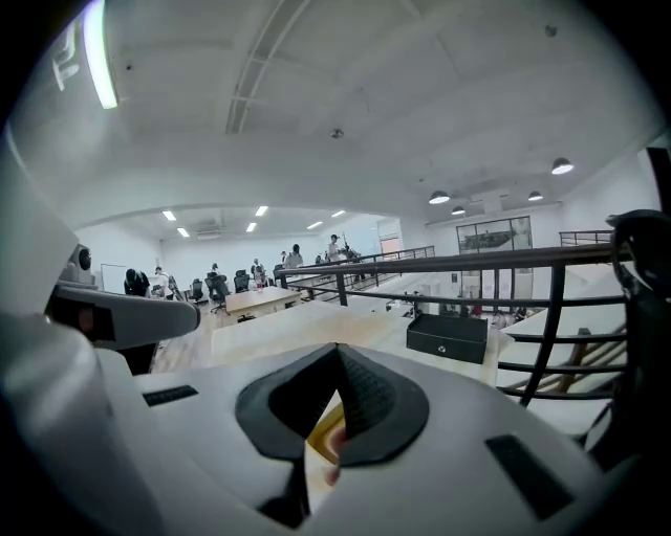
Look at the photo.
Question: What is the distance between the camera and point (235, 156), in feet? Digits only.
Answer: 6.6

Question: distance camera point (343, 124)
Give it in feet. Digits only.
Answer: 7.9

Question: Along the viewing direction, how far away is point (315, 153), in feet? Digits only.
Answer: 9.4

Question: how far away is point (384, 333) from the camera in this shot
Give it in feet. Digits only.
Answer: 2.0

